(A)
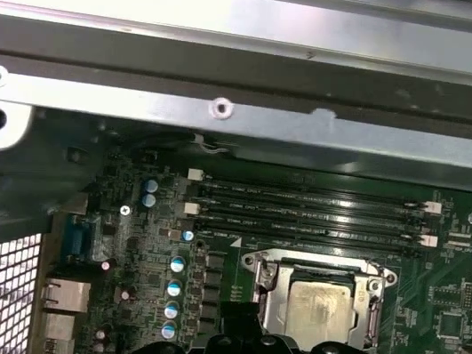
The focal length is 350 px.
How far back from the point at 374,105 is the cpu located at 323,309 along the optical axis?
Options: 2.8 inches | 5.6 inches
5.6 inches
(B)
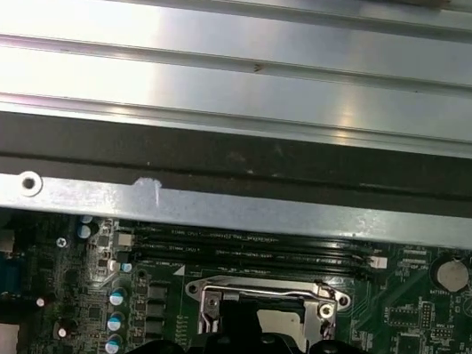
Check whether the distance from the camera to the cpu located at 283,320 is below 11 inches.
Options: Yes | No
Yes
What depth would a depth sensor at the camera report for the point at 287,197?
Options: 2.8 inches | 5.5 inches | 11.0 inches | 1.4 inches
2.8 inches
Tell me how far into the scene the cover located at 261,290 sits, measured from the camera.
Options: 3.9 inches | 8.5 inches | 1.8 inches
8.5 inches
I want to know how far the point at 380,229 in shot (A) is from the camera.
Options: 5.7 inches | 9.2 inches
9.2 inches
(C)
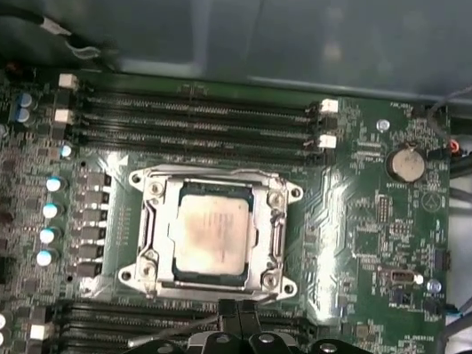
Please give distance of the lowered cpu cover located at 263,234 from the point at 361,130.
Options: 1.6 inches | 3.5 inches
3.5 inches
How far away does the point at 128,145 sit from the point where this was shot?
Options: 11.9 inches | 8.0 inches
8.0 inches
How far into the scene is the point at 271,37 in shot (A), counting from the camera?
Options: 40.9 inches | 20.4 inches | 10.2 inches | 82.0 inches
10.2 inches
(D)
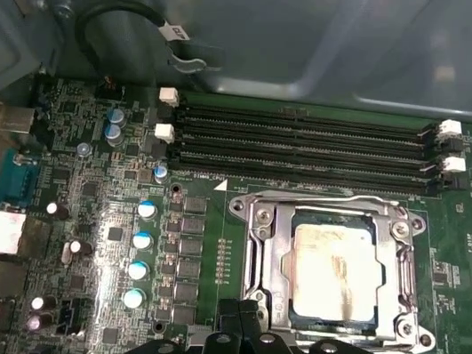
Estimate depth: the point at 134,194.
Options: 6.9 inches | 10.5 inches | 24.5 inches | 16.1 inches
6.9 inches
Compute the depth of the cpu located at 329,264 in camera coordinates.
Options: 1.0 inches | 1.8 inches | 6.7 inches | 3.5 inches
6.7 inches
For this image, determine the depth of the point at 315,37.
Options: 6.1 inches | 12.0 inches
6.1 inches
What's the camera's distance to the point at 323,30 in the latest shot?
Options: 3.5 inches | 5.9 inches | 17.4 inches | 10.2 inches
5.9 inches
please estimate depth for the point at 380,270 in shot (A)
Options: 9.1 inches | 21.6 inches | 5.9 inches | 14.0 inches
9.1 inches
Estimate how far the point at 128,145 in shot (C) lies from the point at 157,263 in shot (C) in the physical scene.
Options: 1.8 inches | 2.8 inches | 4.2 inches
2.8 inches
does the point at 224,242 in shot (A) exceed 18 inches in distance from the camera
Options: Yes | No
No
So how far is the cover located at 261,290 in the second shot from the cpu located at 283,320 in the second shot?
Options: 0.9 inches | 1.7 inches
0.9 inches
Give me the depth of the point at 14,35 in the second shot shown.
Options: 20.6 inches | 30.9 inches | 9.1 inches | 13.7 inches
9.1 inches
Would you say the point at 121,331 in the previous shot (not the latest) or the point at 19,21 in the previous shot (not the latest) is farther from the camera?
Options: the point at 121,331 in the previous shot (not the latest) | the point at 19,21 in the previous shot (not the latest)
the point at 121,331 in the previous shot (not the latest)
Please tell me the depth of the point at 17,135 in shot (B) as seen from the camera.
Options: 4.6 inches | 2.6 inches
2.6 inches
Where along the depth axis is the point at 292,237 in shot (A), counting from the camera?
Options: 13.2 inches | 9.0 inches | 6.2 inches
9.0 inches
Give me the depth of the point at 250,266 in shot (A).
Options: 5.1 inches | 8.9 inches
8.9 inches
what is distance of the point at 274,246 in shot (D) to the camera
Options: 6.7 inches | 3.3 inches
6.7 inches
